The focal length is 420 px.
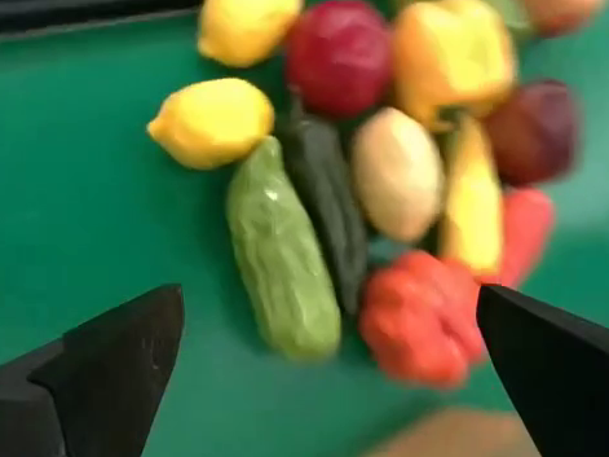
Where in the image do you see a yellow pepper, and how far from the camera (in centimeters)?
(449,51), 25.0 centimeters

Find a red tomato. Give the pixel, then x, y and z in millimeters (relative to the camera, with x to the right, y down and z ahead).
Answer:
(422,317), at (67, 51, 238)

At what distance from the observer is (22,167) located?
9.14 inches

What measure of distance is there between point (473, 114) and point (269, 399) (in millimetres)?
228

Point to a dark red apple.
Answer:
(336, 55)

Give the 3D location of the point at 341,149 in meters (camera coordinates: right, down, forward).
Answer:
(0.024, -0.050, 0.268)

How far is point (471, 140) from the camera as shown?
0.981 ft

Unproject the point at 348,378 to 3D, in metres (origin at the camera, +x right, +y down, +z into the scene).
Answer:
(0.029, 0.100, 0.278)

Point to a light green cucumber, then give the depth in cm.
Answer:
(278, 249), 22.5 cm

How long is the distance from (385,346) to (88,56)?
24.8cm

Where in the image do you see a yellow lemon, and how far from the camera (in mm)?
(210, 122), 225 mm

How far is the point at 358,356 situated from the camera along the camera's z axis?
282 millimetres

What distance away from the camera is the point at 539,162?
0.971ft

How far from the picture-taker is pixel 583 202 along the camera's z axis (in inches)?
14.43

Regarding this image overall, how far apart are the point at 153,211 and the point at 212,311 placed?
0.231 feet

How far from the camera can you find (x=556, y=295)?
0.344 meters

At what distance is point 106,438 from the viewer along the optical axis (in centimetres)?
7.0

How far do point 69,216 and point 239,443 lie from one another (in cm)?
16.8

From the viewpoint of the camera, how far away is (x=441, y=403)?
0.298 m

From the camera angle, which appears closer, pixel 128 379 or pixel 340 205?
pixel 128 379

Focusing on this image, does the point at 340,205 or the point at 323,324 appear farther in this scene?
the point at 340,205

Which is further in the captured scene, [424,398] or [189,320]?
[424,398]
